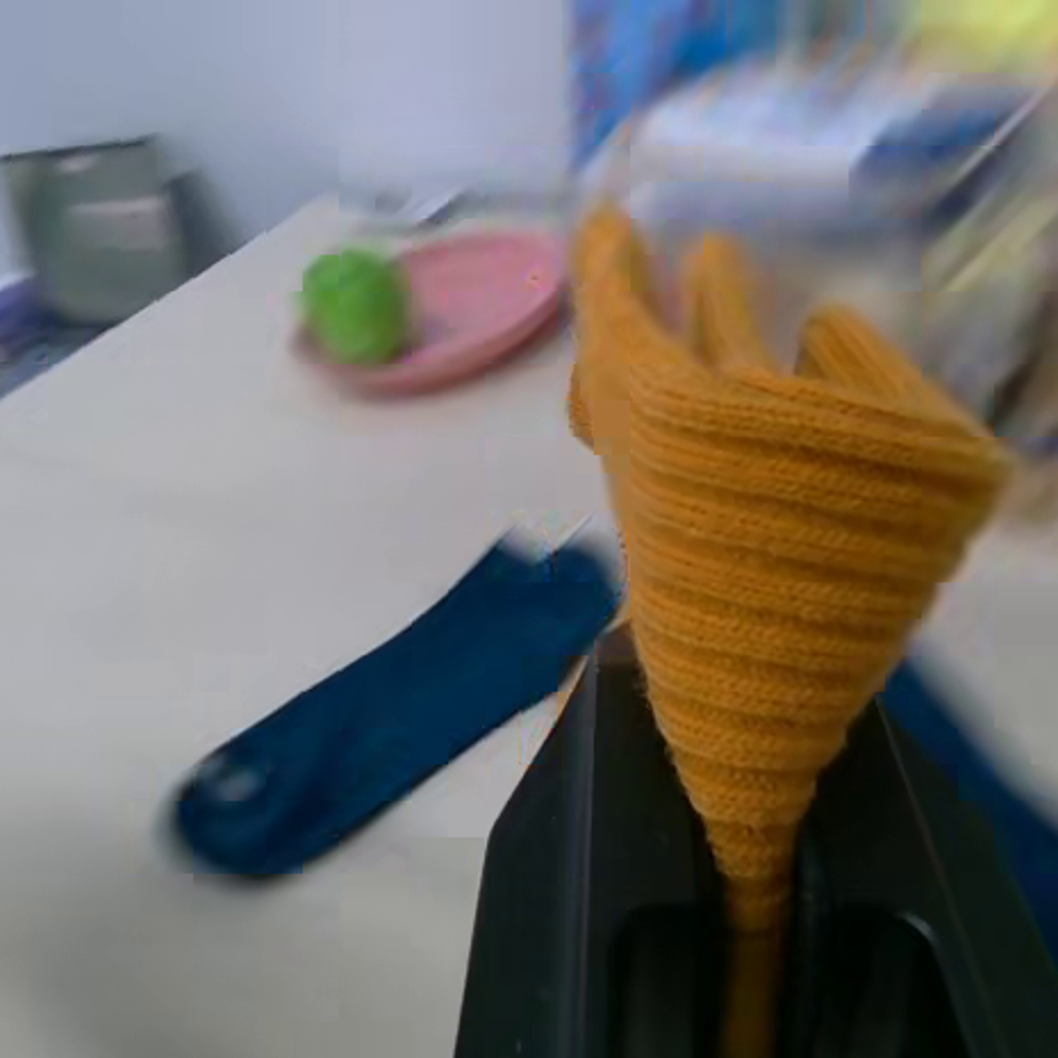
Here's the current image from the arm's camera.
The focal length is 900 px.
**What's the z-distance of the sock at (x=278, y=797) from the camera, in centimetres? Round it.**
34 cm

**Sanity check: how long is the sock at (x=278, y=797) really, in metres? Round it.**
0.19 m

